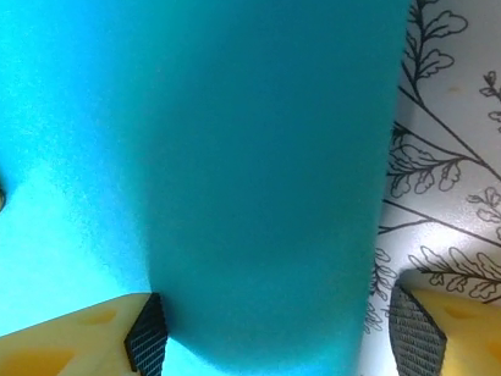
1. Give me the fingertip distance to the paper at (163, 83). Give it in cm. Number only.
5.1
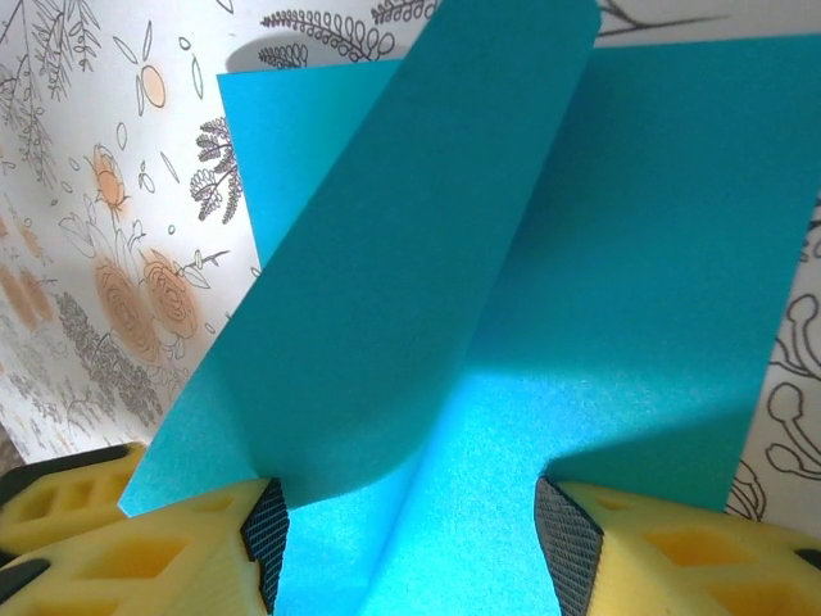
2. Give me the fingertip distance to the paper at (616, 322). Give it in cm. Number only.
4.9
